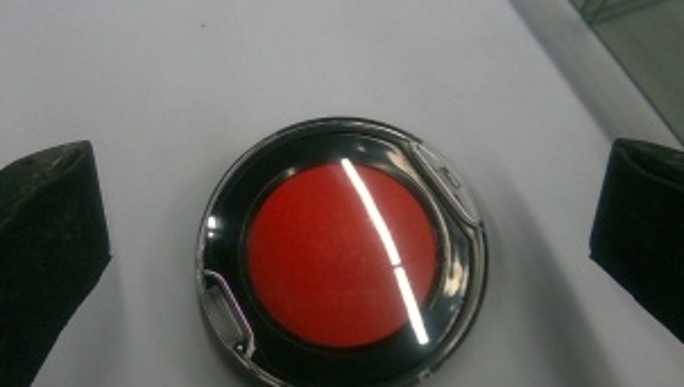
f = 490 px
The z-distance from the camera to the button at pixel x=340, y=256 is 4.2 in.
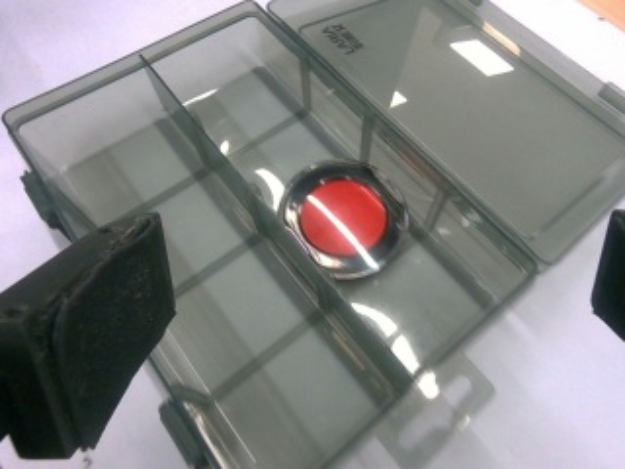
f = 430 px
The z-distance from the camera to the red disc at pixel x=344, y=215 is 7.9 in.
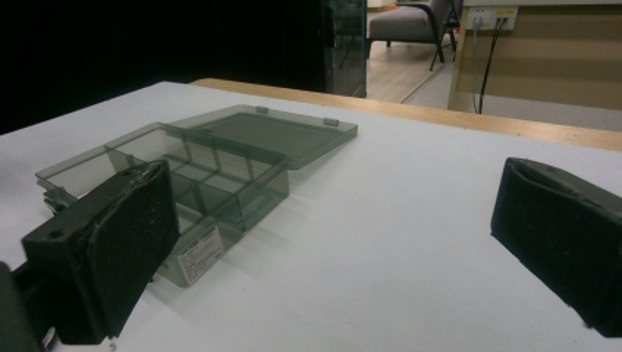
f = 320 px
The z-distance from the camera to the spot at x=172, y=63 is 37.4 in.
